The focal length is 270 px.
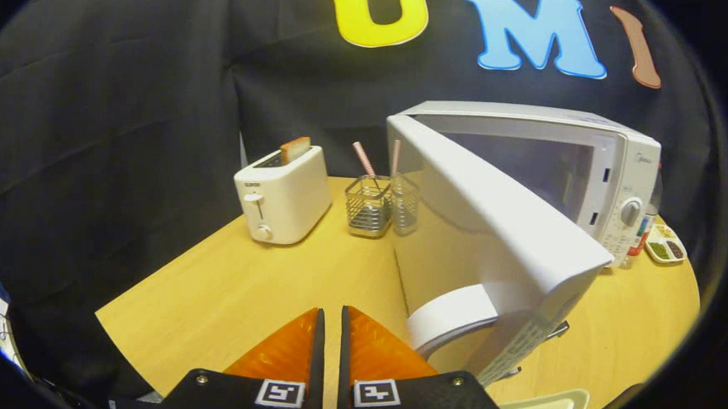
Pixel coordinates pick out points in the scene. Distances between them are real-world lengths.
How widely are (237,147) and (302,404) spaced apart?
0.993 m

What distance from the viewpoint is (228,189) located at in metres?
0.884

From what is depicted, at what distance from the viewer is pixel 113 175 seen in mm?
496

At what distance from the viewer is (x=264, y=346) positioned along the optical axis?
9.4 cm

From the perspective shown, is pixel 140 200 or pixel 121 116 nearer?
pixel 121 116

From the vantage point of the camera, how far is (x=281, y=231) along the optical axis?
1.571 feet

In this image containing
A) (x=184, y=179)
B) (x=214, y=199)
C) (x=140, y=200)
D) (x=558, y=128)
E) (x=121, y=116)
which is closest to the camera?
(x=558, y=128)

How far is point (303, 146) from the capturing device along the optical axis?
1.736ft

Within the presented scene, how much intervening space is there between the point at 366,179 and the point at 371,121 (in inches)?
10.33

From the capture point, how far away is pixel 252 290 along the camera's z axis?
385 mm

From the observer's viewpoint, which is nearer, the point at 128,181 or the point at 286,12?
the point at 128,181

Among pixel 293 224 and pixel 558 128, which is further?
pixel 293 224

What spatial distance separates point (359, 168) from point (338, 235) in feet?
1.181

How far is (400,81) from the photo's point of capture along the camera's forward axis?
668 mm

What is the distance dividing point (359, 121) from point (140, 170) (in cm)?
67.3

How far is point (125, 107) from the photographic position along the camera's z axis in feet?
1.582

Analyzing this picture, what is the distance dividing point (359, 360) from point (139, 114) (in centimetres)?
85.5

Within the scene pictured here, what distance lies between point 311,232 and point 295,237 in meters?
0.057

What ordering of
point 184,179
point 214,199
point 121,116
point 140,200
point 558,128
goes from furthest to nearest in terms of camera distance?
point 214,199
point 184,179
point 140,200
point 121,116
point 558,128

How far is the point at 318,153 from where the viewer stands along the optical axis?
1.848 feet

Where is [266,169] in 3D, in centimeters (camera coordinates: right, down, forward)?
(-17.1, -7.1, 45.1)

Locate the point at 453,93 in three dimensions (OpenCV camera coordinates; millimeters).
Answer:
(242, -333, 632)

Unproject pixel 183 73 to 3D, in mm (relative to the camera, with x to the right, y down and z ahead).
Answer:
(-559, -483, 619)
